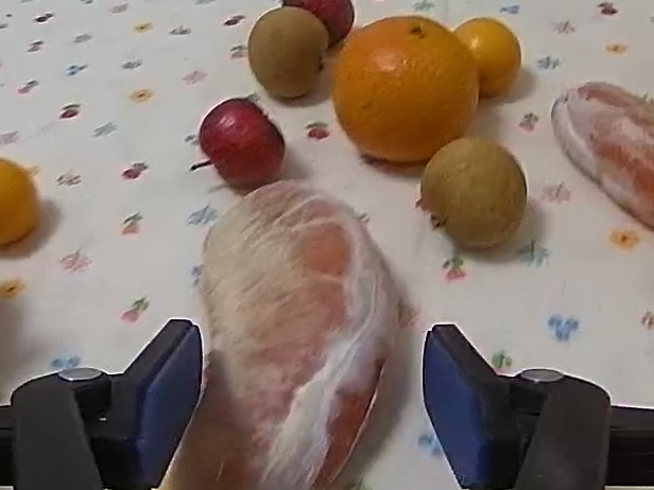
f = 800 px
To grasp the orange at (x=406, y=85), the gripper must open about 0.040 metres.
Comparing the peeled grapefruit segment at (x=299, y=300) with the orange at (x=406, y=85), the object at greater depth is the orange.
